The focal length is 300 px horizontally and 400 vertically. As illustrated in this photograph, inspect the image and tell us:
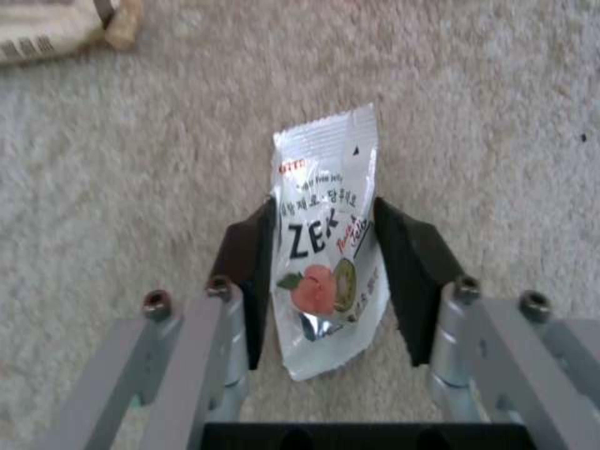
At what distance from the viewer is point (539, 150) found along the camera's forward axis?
0.450ft

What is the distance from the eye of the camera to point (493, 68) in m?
0.14

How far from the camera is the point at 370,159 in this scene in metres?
0.12

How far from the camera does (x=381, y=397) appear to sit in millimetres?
128

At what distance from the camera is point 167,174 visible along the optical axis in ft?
0.41

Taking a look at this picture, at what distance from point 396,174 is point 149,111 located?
0.11m

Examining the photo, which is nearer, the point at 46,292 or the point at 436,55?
the point at 46,292

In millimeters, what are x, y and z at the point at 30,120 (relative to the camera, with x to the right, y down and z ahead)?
(-113, -33, 125)

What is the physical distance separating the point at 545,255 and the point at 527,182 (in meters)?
0.03

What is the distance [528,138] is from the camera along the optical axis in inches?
5.43

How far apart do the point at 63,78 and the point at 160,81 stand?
0.135ft

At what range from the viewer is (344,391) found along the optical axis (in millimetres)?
126

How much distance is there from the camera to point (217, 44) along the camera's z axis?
0.447 feet

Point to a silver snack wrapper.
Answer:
(325,180)

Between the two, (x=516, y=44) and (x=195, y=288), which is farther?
(x=516, y=44)

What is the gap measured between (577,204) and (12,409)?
0.24m

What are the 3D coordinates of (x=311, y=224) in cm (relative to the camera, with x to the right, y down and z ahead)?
(0.4, 0.0, 12.3)
